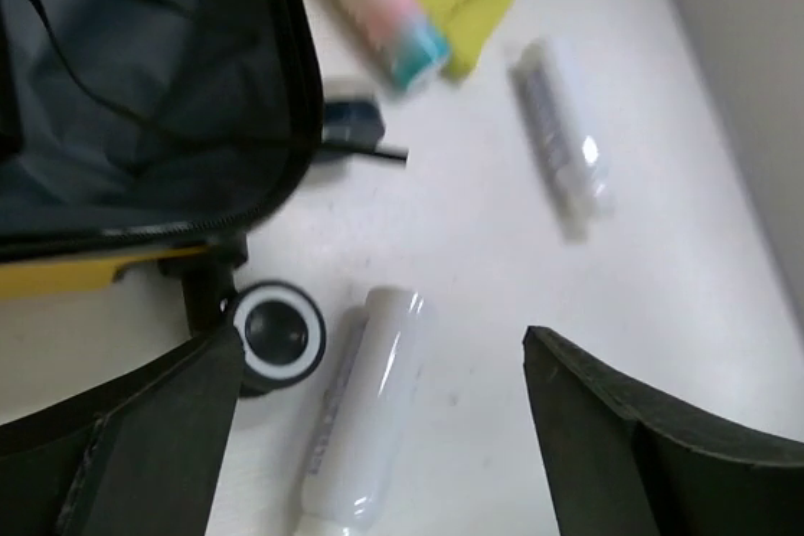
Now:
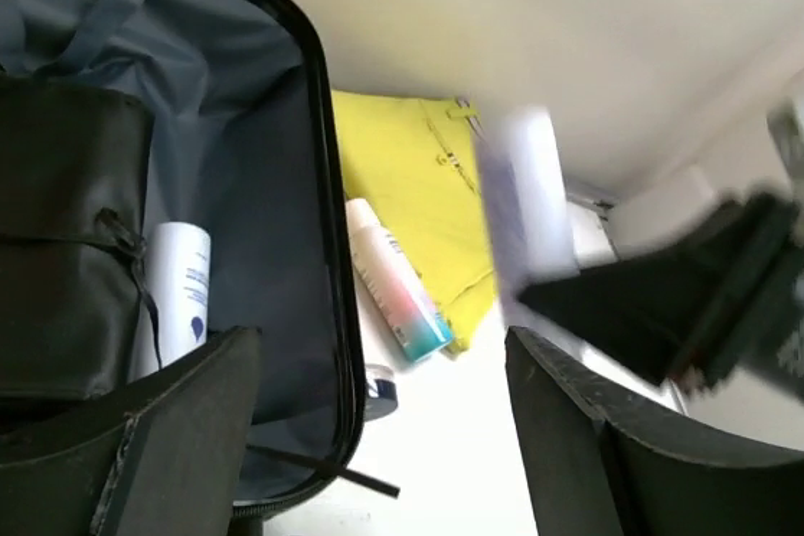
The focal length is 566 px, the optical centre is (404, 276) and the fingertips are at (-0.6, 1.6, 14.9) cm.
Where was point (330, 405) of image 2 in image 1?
[283, 121]
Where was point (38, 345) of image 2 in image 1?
out of view
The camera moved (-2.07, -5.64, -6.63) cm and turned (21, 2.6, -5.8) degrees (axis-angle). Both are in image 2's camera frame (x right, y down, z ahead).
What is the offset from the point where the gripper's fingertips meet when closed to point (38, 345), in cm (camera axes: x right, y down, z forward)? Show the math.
Match in image 1: out of view, so can't triangulate
Estimated depth ≈ 29.6 cm
Right of the camera ≈ -19.4 cm
Down from the camera ≈ 3.7 cm
From the fingertips = (right, down, depth) - fingertips = (-19.4, 3.7, 29.6) - (-0.6, 1.6, 14.9) = (-18.8, 2.1, 14.7) cm
Would closing now pinch that exact spot? no
